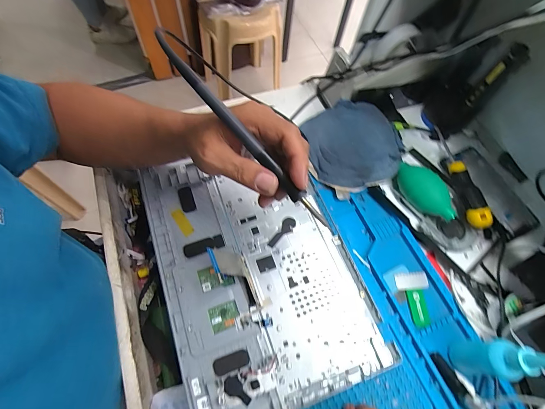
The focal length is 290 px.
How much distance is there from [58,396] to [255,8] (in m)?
1.350

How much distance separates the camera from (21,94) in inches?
12.56

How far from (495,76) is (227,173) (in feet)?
1.315

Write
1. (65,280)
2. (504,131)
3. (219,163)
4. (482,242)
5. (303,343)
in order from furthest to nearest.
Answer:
(504,131) > (482,242) > (303,343) > (65,280) > (219,163)

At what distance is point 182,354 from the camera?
0.333m

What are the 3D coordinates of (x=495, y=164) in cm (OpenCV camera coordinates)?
(37.4, -6.7, 48.8)

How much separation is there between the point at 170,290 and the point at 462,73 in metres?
0.552

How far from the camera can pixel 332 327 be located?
34.8cm

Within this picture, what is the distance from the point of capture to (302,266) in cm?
37.9

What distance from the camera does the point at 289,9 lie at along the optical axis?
3.975 feet

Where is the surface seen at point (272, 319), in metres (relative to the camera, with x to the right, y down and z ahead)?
(0.000, 0.138, 0.349)

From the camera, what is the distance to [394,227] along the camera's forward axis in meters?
0.420

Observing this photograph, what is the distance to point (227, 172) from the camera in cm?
26.5

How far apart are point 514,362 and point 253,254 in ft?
0.948

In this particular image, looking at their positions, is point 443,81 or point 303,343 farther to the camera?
point 443,81

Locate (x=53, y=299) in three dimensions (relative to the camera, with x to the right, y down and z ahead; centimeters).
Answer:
(-20.5, 8.9, 27.2)

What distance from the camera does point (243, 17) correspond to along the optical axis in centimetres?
117.3

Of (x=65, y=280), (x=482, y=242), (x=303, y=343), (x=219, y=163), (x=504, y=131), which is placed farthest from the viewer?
(x=504, y=131)

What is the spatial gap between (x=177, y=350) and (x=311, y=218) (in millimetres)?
234

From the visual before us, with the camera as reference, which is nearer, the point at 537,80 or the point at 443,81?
the point at 537,80

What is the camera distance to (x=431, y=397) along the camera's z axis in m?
0.331

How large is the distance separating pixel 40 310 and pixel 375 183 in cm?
40.5

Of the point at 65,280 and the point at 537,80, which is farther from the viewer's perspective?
the point at 537,80
